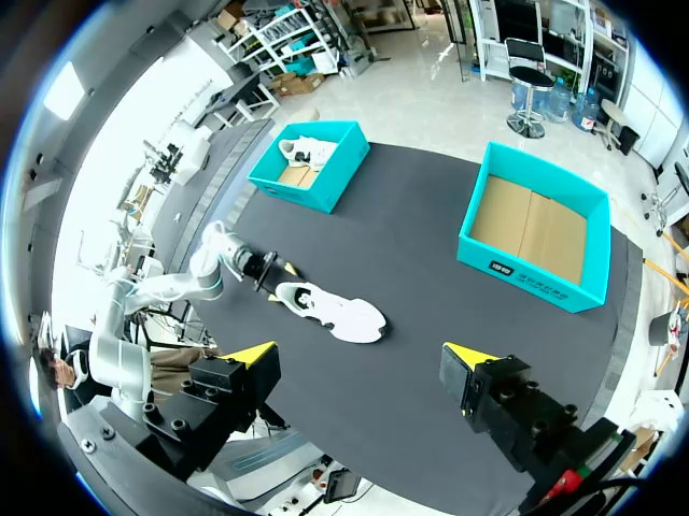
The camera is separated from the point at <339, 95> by 236 centimeters.
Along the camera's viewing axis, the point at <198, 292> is 62 centimeters out.
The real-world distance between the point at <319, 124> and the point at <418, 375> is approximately 88 centimeters.
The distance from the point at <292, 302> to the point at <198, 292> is 37 centimeters.
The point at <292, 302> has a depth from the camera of 58 centimeters.
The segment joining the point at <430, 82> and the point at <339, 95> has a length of 118 centimeters.
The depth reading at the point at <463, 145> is 152 centimeters.
